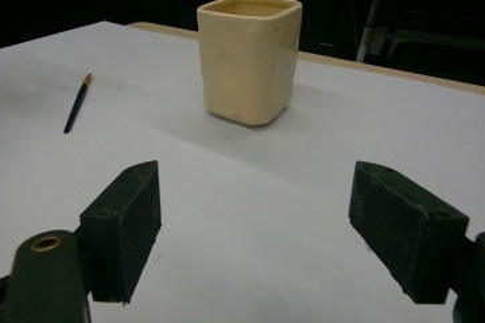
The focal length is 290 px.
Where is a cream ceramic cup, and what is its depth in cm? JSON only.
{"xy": [248, 28], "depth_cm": 24.4}
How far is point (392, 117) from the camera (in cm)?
32.5
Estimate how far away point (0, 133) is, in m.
0.312
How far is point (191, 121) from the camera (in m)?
0.326
